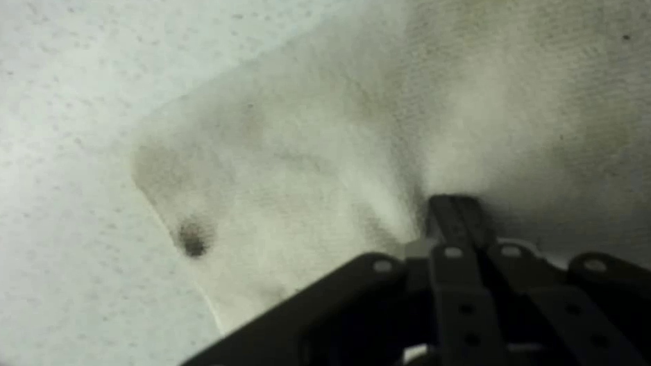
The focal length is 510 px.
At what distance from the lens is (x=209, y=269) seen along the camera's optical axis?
0.209 meters

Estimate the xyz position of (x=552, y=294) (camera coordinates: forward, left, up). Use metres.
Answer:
(0.100, -0.045, -0.022)

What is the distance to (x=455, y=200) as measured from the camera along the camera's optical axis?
0.160 m

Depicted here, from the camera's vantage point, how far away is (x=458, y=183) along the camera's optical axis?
16.2cm

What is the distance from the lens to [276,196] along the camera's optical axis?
18.5cm

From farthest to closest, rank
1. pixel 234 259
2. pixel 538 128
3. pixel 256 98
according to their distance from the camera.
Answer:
pixel 234 259 > pixel 256 98 > pixel 538 128

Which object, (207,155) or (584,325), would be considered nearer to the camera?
(584,325)

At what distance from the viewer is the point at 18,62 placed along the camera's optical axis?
195mm

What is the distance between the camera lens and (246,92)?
0.566 ft

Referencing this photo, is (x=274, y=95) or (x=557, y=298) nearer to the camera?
(x=557, y=298)

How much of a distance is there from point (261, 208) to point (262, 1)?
7.3 centimetres

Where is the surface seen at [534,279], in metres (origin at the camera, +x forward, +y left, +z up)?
(0.114, -0.048, -0.022)

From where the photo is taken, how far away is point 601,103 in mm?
143

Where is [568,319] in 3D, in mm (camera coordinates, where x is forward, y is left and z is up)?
(93, -45, -25)

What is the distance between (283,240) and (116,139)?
7.5cm

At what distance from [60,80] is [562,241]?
7.39 inches

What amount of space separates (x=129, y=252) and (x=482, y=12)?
174 mm

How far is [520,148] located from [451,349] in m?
0.087

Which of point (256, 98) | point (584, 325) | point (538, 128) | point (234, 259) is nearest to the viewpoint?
point (584, 325)

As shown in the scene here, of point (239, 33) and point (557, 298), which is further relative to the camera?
point (239, 33)

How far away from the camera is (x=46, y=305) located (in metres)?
0.261

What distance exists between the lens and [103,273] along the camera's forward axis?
239 mm

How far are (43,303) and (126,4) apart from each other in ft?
0.541
